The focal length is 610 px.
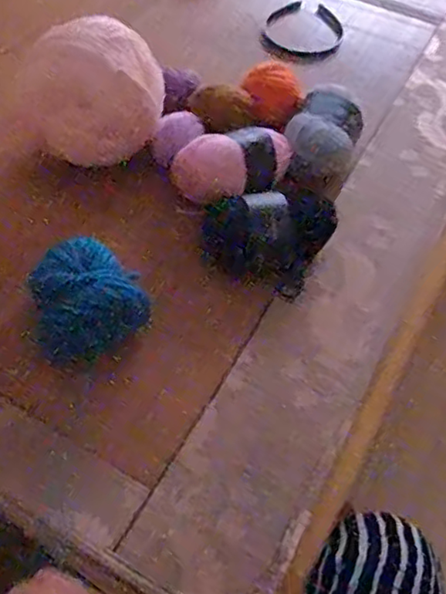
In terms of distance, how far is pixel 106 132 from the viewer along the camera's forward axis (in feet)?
2.10

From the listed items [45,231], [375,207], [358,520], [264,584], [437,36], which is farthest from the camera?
[437,36]

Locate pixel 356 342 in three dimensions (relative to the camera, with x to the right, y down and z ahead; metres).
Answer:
(0.124, 0.042, 0.595)

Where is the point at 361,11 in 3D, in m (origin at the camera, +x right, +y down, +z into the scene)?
(0.210, -0.440, 0.946)

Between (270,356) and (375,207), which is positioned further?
(375,207)

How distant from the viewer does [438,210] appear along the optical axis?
0.70 metres

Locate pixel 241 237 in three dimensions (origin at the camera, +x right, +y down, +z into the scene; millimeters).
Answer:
(18, -62, 627)

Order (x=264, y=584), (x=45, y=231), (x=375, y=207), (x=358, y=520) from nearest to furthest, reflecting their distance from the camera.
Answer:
(x=264, y=584) → (x=358, y=520) → (x=45, y=231) → (x=375, y=207)

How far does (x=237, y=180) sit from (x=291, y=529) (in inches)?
13.34

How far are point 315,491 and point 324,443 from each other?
1.66 inches

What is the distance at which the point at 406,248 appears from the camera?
2.186 feet

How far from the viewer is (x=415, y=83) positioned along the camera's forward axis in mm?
836

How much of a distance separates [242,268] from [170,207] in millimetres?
101

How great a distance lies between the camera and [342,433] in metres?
0.53

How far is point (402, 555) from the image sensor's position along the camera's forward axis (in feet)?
1.67

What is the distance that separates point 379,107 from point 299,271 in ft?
0.98

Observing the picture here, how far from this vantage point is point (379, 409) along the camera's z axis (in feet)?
1.94

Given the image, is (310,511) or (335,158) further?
(335,158)

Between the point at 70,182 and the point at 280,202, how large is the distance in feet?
0.73

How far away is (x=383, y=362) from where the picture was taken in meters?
0.59

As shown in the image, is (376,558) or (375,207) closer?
(376,558)

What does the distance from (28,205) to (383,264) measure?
1.235 feet

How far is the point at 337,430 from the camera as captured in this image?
535mm
